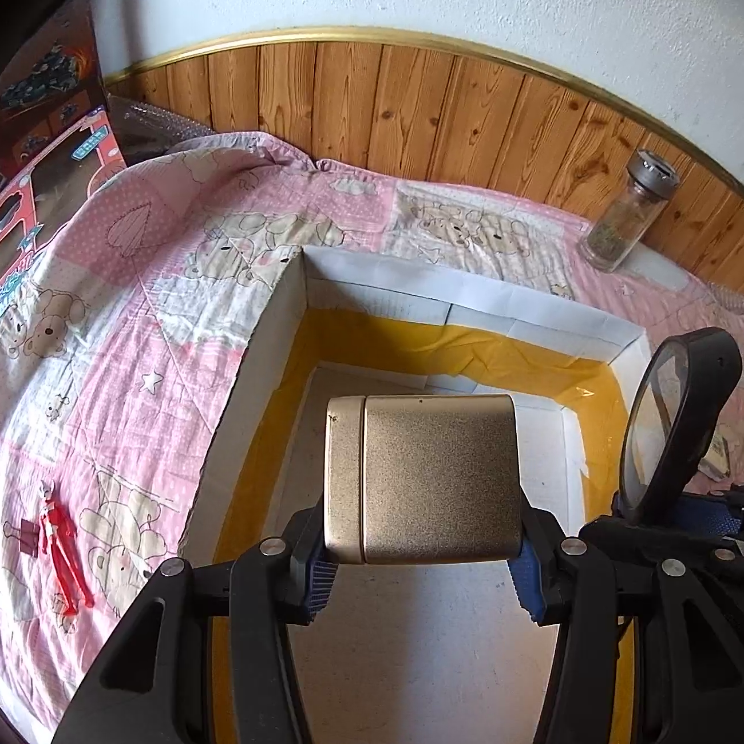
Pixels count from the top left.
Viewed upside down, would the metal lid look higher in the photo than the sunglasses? no
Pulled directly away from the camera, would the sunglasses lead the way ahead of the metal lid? no
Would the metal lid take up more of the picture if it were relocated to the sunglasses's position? yes
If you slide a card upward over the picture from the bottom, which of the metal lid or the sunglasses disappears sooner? the sunglasses
